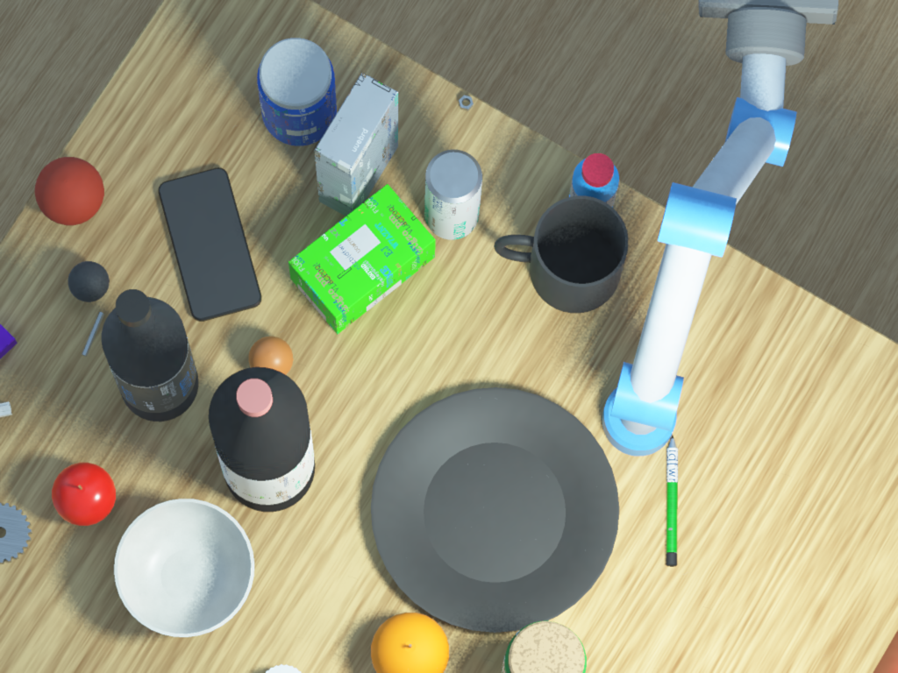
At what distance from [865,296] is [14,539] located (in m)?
1.201

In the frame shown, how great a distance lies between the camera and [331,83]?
2.875m

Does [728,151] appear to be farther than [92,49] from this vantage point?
No

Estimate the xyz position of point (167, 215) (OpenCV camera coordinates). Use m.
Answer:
(-0.273, -0.118, 2.943)

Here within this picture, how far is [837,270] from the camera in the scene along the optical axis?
3617mm

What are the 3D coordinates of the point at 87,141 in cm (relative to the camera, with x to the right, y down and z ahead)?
(-35.5, -19.1, 296.8)

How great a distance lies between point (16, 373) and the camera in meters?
2.911

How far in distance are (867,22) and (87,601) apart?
1351 millimetres

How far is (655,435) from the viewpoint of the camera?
287.1 cm

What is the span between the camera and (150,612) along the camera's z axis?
283.8cm

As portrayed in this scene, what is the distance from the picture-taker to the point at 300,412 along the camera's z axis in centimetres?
265.7

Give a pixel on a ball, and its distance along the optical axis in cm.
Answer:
[69,191], 288.8 cm

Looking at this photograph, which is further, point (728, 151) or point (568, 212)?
point (568, 212)

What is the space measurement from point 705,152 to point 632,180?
9.5 centimetres

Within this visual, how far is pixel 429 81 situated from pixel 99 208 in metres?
0.350

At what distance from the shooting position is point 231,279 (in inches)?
115.30

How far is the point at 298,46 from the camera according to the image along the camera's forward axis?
2.864 metres

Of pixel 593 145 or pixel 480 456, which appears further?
pixel 593 145
